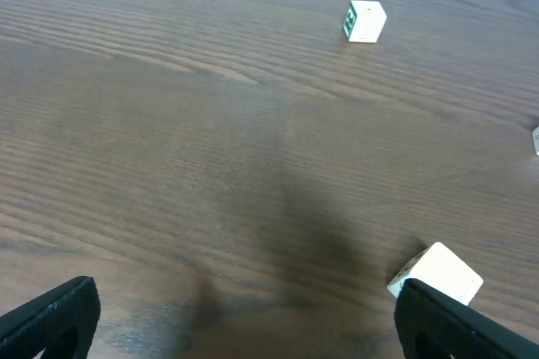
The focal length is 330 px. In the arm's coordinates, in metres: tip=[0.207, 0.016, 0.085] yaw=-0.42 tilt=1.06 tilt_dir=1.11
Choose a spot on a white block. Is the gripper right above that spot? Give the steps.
White block: pixel (435, 272)
Going straight down, the gripper lands at: (228, 344)
Gap right in the picture: about 0.108 m
Gap up in the picture: about 0.032 m
Picture right, in the arm's axes = (cos(yaw), sin(yaw)) = (cos(-0.42), sin(-0.42)) = (0.913, -0.408)
Picture up, in the arm's axes = (-sin(yaw), cos(yaw)) = (0.408, 0.913)
Move = gap right * picture right + gap up * picture up = 0.108 * (0.913, -0.408) + 0.032 * (0.408, 0.913) = (0.112, -0.015) m
New position = tip + move = (0.207, 0.016) + (0.112, -0.015) = (0.319, 0.001) m
Length of the move = sqrt(0.112^2 + (-0.015)^2) = 0.113 m
Lined up (within 0.02 m)? 0.113 >= 0.02, so no
